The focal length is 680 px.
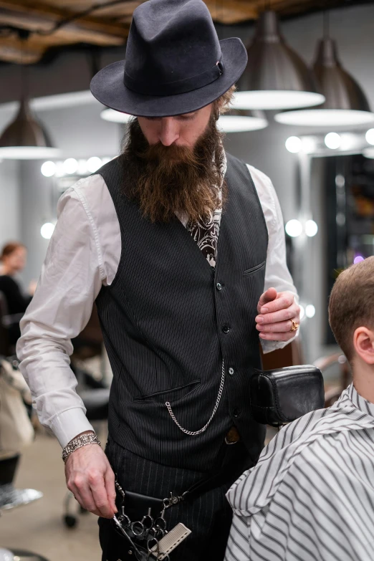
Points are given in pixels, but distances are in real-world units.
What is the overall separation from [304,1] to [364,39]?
0.49 meters

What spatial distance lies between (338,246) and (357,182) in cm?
53

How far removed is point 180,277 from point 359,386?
17.0 inches

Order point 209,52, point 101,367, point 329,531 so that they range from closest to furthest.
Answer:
point 329,531 < point 209,52 < point 101,367

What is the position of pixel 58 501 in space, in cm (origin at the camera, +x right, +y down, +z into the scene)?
(-77, 133, 407)

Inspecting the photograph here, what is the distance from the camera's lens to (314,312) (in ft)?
18.2

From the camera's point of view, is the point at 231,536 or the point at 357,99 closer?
the point at 231,536

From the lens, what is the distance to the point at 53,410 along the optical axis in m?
1.39

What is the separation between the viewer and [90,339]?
5410 mm

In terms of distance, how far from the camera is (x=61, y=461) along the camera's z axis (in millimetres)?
4703

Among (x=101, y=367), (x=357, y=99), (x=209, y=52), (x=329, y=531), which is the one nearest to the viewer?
(x=329, y=531)

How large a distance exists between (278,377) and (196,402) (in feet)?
0.60

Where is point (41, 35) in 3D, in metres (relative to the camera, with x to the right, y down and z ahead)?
(-1.24, -2.10, 5.81)

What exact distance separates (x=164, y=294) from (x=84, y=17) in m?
4.48

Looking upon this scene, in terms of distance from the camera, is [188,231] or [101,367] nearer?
[188,231]

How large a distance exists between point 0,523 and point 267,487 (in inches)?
115

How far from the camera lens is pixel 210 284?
4.85 ft

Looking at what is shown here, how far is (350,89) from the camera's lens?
3734mm

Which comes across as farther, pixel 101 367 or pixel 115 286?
pixel 101 367

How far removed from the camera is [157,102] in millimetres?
1376

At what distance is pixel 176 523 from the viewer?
1.47 m

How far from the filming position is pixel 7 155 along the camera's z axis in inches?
237

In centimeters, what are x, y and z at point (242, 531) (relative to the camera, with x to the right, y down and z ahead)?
(11, 50, 134)
